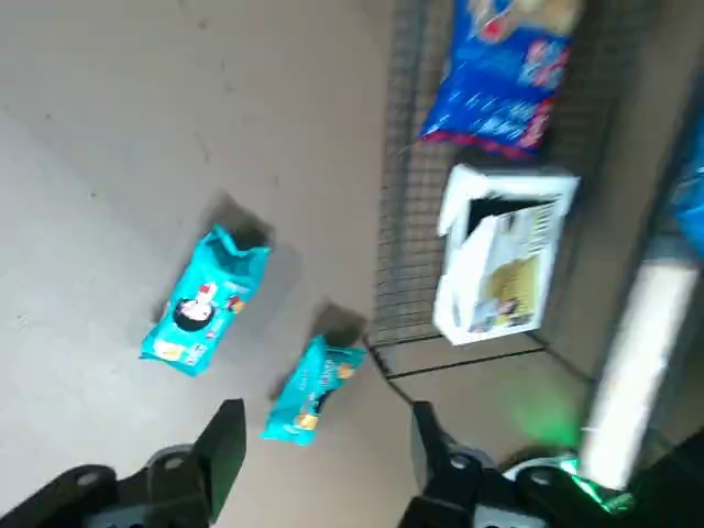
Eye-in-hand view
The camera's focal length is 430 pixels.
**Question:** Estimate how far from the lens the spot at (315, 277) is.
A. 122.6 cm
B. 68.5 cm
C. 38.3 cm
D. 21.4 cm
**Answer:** C

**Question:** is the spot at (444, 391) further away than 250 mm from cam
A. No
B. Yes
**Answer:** B

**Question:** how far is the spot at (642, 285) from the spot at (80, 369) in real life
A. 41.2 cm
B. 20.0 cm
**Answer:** A

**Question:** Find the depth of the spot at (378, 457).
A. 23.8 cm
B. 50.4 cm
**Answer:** B

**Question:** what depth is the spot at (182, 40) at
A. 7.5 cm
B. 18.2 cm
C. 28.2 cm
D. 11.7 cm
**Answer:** C

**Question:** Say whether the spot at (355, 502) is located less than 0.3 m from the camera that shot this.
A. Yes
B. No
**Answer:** B

